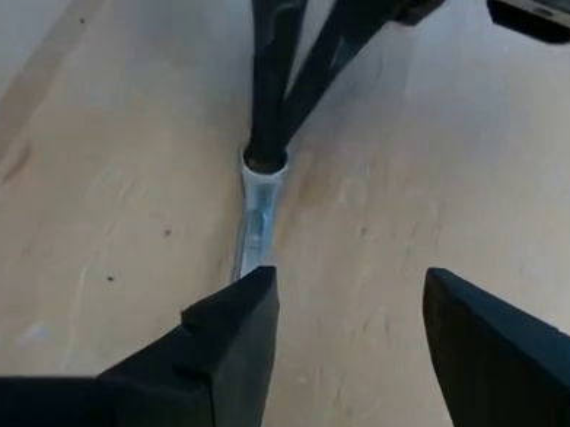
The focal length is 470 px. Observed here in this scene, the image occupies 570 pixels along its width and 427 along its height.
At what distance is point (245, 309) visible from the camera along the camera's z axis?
0.266 feet

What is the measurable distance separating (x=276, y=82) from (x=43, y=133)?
0.09 meters

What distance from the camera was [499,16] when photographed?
0.16 m

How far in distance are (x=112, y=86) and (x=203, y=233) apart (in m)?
0.07

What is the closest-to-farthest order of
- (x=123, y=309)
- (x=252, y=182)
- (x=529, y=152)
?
1. (x=123, y=309)
2. (x=252, y=182)
3. (x=529, y=152)

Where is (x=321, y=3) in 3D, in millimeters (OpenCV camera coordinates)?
(16, -95, 211)

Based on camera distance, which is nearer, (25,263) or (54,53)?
(25,263)

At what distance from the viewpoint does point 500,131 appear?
19.8 cm

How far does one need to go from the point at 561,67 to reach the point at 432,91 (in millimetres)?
69

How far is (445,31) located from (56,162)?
0.17 metres

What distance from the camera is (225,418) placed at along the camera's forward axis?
0.07 meters

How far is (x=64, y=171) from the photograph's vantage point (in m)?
0.17

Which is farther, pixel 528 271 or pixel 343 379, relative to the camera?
pixel 528 271

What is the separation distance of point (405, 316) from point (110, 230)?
0.350 ft

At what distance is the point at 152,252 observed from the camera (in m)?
0.16

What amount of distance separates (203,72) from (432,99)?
0.10 m

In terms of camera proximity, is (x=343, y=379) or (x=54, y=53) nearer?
(x=343, y=379)

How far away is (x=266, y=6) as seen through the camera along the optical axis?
0.15 m

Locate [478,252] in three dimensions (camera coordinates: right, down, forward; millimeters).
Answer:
(73, 15, 177)

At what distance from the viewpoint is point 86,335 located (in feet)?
0.49

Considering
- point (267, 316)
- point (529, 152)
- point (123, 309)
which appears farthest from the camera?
point (529, 152)

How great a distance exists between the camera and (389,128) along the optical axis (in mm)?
192

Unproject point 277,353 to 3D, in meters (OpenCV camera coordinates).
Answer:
(-0.002, 0.046, 0.155)
